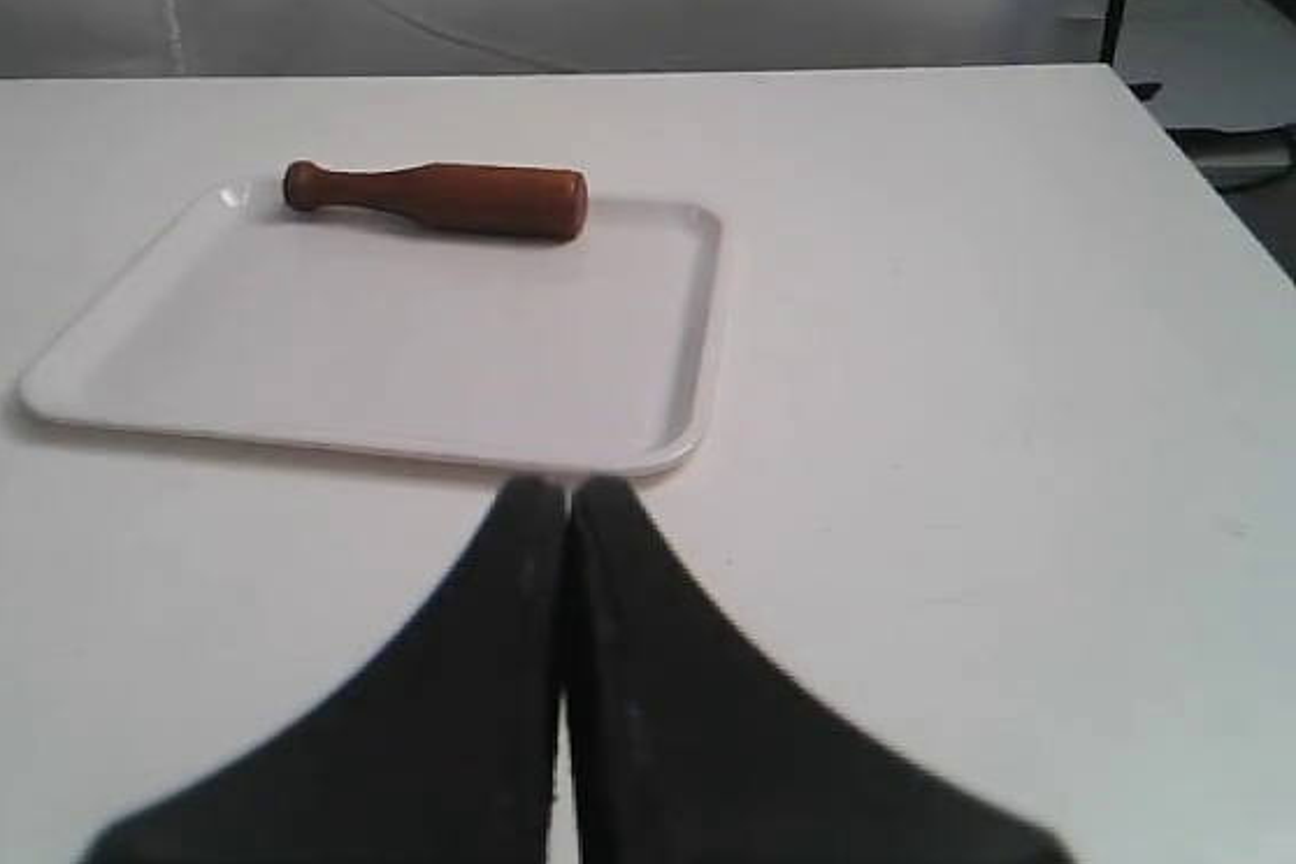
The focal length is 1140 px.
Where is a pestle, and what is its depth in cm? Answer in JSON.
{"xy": [440, 200], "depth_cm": 54.6}
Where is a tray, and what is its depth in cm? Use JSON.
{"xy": [370, 358], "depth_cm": 46.8}
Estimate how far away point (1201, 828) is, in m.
0.29
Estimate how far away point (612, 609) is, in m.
0.09
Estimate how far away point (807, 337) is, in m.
0.47
